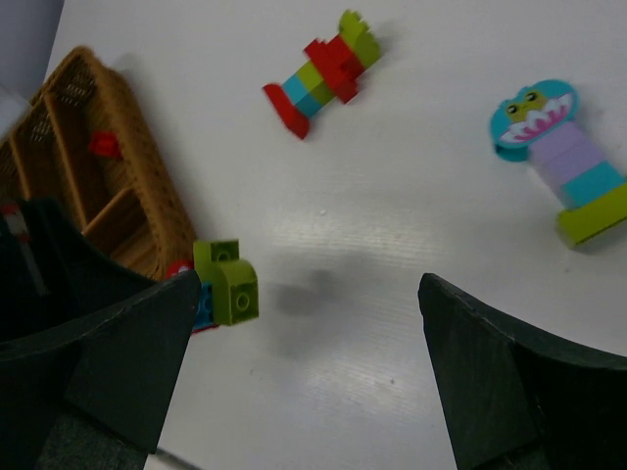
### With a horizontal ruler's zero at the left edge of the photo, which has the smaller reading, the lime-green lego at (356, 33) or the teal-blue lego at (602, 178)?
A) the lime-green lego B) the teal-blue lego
A) the lime-green lego

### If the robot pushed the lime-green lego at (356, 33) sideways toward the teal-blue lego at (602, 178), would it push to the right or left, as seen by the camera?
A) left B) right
B) right

